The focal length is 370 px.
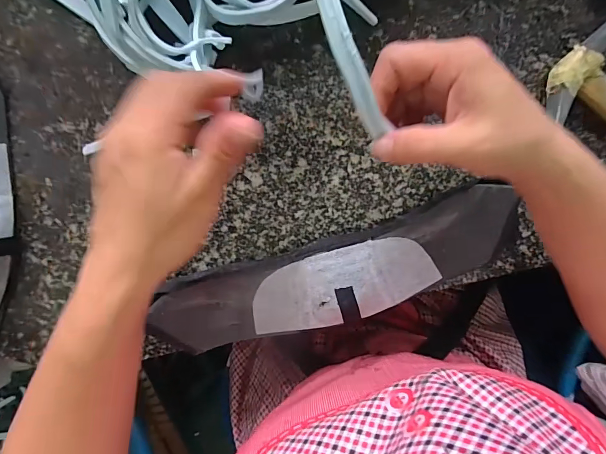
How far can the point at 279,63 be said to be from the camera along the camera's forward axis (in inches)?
11.68

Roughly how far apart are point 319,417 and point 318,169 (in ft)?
0.599

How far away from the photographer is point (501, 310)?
0.480 m

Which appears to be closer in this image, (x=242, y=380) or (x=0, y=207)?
(x=0, y=207)

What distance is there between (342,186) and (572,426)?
8.26 inches

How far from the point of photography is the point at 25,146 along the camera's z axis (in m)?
0.299

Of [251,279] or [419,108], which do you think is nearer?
[419,108]

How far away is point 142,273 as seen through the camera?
18.1cm

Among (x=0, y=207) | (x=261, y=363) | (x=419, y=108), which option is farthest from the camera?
(x=261, y=363)

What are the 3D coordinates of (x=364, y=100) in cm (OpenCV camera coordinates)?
(3.2, -6.6, 19.2)

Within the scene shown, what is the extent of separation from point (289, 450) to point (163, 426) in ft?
1.616

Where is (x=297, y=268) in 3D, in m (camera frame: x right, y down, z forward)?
(-0.005, 0.033, 0.295)

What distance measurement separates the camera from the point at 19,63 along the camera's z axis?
0.952ft

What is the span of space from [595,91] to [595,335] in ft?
0.610

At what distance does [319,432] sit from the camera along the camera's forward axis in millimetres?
211

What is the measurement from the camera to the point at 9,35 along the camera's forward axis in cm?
28.9

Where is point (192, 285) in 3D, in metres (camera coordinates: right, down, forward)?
(-0.087, 0.046, 0.290)

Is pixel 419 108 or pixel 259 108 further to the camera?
pixel 259 108

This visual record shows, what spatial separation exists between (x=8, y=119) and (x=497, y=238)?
0.409m

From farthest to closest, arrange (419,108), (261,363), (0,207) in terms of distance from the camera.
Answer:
(261,363) → (0,207) → (419,108)

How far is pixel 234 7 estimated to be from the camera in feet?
0.867

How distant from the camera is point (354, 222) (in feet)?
1.012

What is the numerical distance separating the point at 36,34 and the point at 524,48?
0.391m
